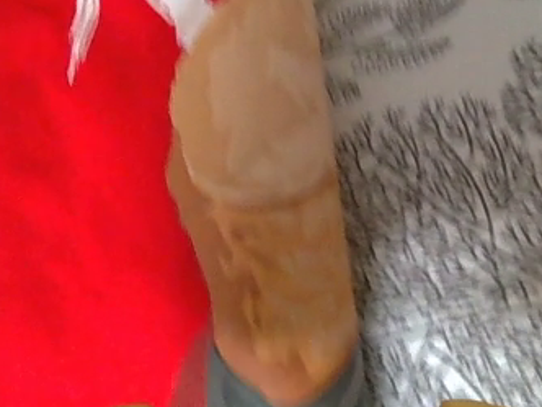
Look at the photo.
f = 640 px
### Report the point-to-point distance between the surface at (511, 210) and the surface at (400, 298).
Measured in 3D, the distance from the surface at (511, 210) to the surface at (400, 298) is 2.6 centimetres.

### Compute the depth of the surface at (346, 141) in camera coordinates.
Measured from the camera, the surface at (346, 141) is 12.0 centimetres away.

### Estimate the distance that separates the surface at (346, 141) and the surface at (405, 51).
The real-world distance between the surface at (346, 141) and the surface at (405, 51) is approximately 2.0 centimetres.

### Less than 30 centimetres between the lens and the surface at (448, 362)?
yes

